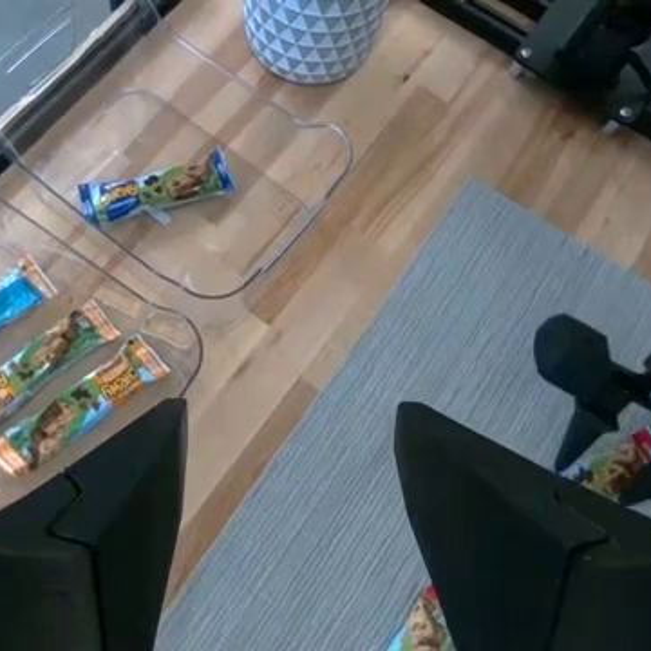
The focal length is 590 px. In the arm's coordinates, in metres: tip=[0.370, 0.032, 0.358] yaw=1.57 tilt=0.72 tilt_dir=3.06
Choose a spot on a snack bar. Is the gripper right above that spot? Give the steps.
Snack bar: at (152, 187)
Going straight down, the gripper lands at: (231, 526)
Error right in the image ~ -0.073 m
Error up in the image ~ 0.274 m
Image right, in the arm's axes = (cos(yaw), sin(yaw)) = (cos(1.57), sin(1.57)) = (0.001, 1.000)
Image up, in the arm's axes = (-sin(yaw), cos(yaw)) = (-1.000, 0.001)
Move = error right * image right + error up * image up = -0.073 * (0.001, 1.000) + 0.274 * (-1.000, 0.001) = (-0.274, -0.073) m
Goal = tip + move = (0.370, 0.032) + (-0.274, -0.073) = (0.096, -0.041) m
Length of the move = sqrt((-0.274)**2 + (-0.073)**2) = 0.284 m
Lined up (within 0.02 m)? 0.284 >= 0.02, so no
